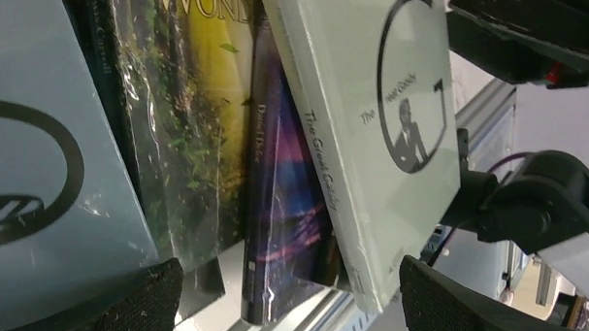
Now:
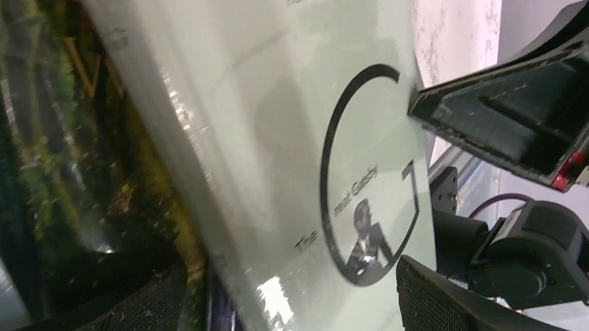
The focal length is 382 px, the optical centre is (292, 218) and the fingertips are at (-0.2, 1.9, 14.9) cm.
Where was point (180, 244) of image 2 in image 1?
[227, 149]
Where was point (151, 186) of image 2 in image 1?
[206, 93]
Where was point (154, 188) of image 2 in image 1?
[208, 96]
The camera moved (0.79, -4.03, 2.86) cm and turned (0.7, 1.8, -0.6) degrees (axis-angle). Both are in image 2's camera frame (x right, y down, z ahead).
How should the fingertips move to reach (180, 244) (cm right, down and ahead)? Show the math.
Same point in image 1: (227, 149)
Lens distortion: small
With the camera's turn undone = (227, 149) rotated by (-0.7, -1.8, 0.6) degrees = (215, 153)
Parallax in y = 153 - 244 = -91 px
Pixels from centre = 153 - 218 = -65 px
Depth = (focal length * move down - pixels from centre * move ahead) / parallax = (382 * (-4.03) - (-65) * 2.86) / (-91) = (-1539.46 - (-185.9)) / (-91) = -1353.56 / (-91) = 14.9 cm
Right of the camera = (x - centre x) * depth / focal length = (180 - 292) * 14.9 / 382 = -4.4 cm
Down from the camera = (y - centre y) * depth / focal length = (244 - 218) * 14.9 / 382 = 1.0 cm
From the fingertips = (right, down, depth) - fingertips = (-4.4, 1.0, 14.9) - (-0.2, 1.9, 14.9) = (-4.2, -0.9, 0.0) cm
Would closing now pinch that exact spot? maybe
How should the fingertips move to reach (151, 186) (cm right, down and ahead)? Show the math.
Same point in image 1: (206, 93)
Lens distortion: small
With the camera's turn undone = (206, 93) rotated by (-0.7, -1.8, 0.6) degrees = (195, 96)
Parallax in y = 96 - 186 = -90 px
Pixels from centre = 96 - 218 = -122 px
Depth = (focal length * move down - pixels from centre * move ahead) / parallax = (382 * (-4.03) - (-122) * 2.86) / (-90) = (-1539.46 - (-348.92)) / (-90) = -1190.54 / (-90) = 13.2 cm
Right of the camera = (x - centre x) * depth / focal length = (151 - 292) * 13.2 / 382 = -4.9 cm
Down from the camera = (y - centre y) * depth / focal length = (186 - 218) * 13.2 / 382 = -1.1 cm
From the fingertips = (right, down, depth) - fingertips = (-4.9, -1.1, 13.2) - (-0.2, 1.9, 14.9) = (-4.7, -3.0, -1.7) cm
Would closing now pinch that exact spot? no
